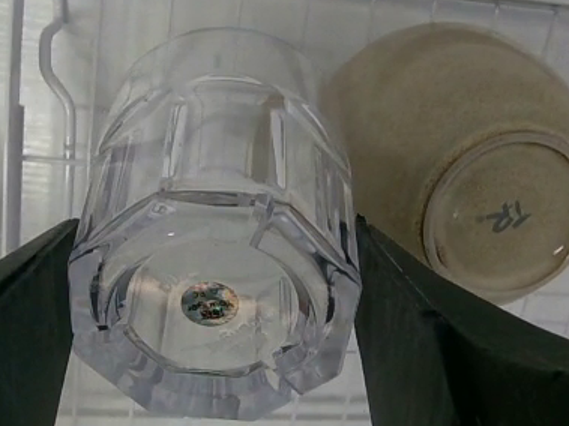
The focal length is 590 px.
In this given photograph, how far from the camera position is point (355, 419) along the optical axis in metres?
0.365

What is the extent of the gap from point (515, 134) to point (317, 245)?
100 millimetres

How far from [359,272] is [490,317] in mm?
40

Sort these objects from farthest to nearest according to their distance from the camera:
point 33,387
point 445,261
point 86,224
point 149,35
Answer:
1. point 149,35
2. point 445,261
3. point 86,224
4. point 33,387

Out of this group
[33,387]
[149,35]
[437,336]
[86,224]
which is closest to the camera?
[437,336]

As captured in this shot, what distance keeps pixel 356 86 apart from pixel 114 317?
13.1cm

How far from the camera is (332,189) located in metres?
0.140

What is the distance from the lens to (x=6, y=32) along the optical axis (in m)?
0.244

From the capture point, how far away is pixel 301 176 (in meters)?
0.133

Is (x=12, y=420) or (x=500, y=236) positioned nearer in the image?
(x=12, y=420)

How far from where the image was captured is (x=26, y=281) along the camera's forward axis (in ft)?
0.341

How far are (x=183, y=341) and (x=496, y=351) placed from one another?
7.9 cm

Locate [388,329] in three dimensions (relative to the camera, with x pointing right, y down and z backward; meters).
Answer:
(0.018, 0.021, -0.111)

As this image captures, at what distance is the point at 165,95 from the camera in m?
0.144

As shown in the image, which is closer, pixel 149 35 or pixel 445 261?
pixel 445 261

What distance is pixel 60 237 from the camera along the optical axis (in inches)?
5.05

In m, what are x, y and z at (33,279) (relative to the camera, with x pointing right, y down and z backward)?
(-0.047, 0.012, -0.107)

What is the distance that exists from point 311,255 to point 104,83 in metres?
0.177

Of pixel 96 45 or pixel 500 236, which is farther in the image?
pixel 96 45

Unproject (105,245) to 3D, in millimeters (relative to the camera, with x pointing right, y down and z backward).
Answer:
(-37, 7, -121)

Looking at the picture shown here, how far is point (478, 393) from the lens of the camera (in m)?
0.071

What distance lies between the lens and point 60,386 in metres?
0.126
